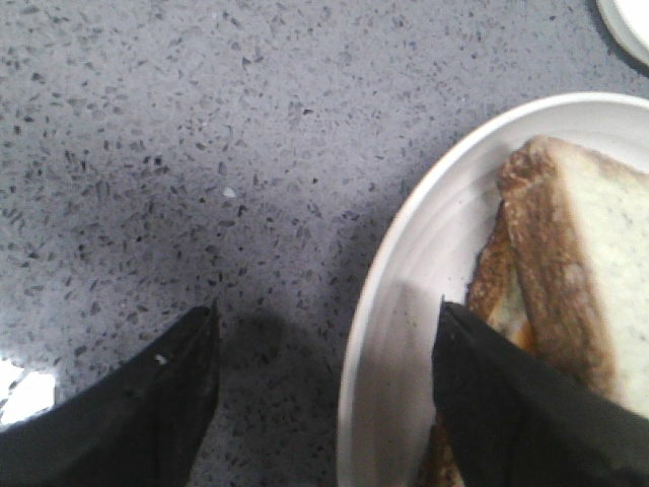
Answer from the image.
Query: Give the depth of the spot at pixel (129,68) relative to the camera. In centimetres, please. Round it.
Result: 14 centimetres
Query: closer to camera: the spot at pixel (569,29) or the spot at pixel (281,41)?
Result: The spot at pixel (281,41)
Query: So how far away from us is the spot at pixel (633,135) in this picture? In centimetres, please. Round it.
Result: 17 centimetres
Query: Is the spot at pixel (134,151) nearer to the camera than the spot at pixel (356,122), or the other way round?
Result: The spot at pixel (134,151)
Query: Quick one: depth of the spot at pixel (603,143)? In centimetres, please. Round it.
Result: 17 centimetres
